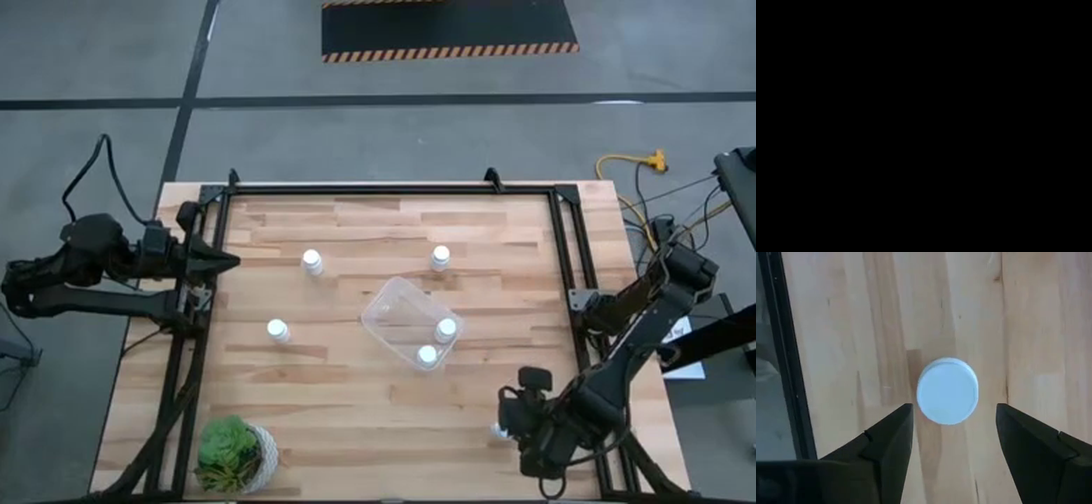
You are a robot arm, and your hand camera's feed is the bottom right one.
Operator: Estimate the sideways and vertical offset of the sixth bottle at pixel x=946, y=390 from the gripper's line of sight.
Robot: The alignment correction needed for the sixth bottle at pixel x=946, y=390 in the gripper's frame is 0.6cm to the left and 0.3cm up.
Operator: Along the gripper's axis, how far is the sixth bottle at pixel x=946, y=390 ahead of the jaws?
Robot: The gripper's remaining advance to be level with the sixth bottle at pixel x=946, y=390 is 2.3cm.
